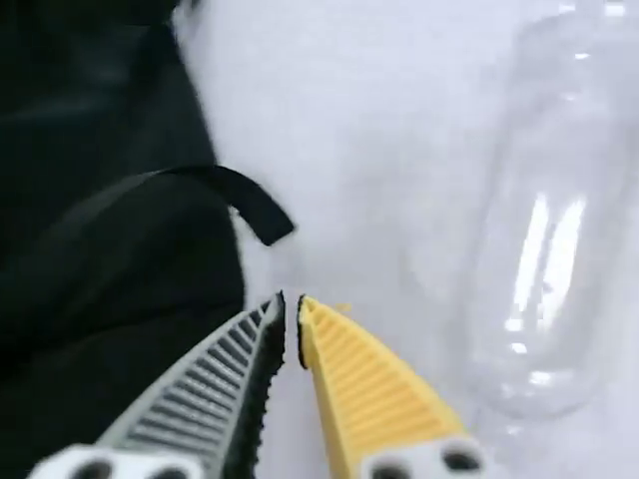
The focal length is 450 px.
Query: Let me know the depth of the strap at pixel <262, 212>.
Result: Around 194 millimeters.
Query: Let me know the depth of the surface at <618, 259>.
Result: Around 115 millimeters.
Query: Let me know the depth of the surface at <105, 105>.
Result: Around 255 millimeters.
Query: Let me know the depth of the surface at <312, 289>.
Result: Around 177 millimeters.
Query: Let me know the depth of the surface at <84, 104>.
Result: Around 255 millimeters.
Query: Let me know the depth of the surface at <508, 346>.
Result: Around 132 millimeters.
